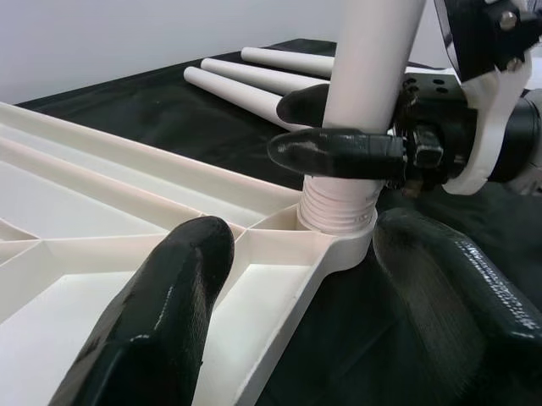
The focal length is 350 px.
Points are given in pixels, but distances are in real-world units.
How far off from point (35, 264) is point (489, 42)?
0.895ft

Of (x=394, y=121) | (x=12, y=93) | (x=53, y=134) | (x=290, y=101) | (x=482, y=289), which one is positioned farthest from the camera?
(x=12, y=93)

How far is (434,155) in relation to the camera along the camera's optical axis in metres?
0.170

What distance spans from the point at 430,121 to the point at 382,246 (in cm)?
10.7

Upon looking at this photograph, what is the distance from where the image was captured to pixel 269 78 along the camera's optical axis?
494mm

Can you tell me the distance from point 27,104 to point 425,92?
1.730 ft

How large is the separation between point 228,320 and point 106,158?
0.223m

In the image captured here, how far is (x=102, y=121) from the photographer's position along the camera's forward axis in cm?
43.4

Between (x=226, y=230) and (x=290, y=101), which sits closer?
(x=226, y=230)

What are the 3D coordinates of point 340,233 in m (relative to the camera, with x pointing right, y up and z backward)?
(0.043, -0.021, -0.223)

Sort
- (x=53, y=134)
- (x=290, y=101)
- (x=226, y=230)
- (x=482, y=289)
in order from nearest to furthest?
1. (x=482, y=289)
2. (x=226, y=230)
3. (x=290, y=101)
4. (x=53, y=134)

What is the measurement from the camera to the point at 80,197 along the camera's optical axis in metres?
0.304

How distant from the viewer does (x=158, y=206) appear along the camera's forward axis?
10.33 inches

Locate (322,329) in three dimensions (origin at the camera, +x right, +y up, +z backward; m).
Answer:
(0.029, -0.079, -0.211)

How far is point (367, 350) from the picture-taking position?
0.200m

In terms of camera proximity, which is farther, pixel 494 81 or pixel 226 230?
pixel 494 81

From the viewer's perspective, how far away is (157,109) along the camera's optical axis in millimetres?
466

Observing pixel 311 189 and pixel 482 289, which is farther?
pixel 311 189

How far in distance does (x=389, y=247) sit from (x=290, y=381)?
0.126 m

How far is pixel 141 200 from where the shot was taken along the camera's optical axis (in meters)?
0.271

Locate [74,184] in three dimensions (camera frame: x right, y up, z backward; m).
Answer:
(-0.182, 0.015, -0.310)

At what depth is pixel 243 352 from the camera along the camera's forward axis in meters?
0.181

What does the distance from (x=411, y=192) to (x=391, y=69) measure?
69 millimetres
